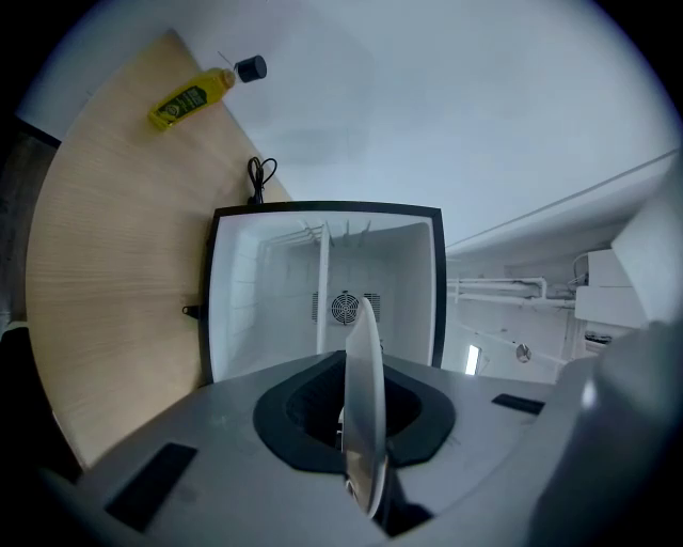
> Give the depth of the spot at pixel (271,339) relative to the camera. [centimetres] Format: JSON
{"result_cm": 41.6}
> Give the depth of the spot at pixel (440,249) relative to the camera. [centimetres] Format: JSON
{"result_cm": 25.1}
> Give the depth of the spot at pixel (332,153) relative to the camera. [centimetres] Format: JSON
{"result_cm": 44.7}
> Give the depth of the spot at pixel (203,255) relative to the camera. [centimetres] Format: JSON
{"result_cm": 27.0}
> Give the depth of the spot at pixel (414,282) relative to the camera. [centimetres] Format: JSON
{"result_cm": 30.4}
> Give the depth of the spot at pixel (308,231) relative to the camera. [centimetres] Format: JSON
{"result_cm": 33.5}
